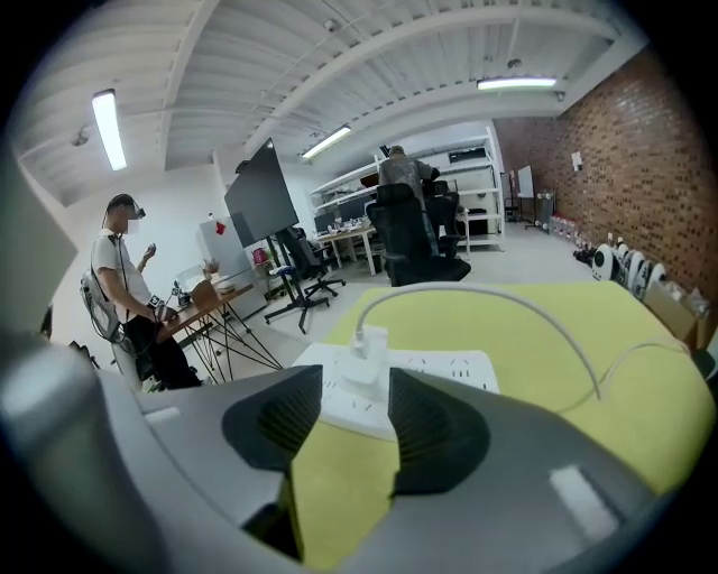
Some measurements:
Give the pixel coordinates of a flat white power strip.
449,368
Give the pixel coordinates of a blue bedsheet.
I can't answer that: there isn't a blue bedsheet in the photo.
